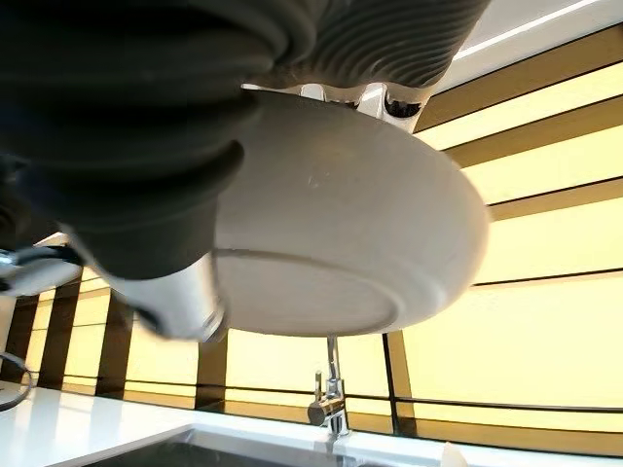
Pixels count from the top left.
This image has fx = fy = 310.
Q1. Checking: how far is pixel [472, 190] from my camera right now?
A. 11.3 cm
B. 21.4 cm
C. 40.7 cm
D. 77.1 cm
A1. A. 11.3 cm

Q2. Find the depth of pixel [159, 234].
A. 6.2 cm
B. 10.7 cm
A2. A. 6.2 cm

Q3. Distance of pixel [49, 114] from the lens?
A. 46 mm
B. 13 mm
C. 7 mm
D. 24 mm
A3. A. 46 mm

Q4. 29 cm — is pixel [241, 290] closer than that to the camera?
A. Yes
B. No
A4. A. Yes

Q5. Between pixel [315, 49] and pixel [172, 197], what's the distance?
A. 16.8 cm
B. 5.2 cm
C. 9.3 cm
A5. B. 5.2 cm

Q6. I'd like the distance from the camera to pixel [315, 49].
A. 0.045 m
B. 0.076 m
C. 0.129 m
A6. B. 0.076 m

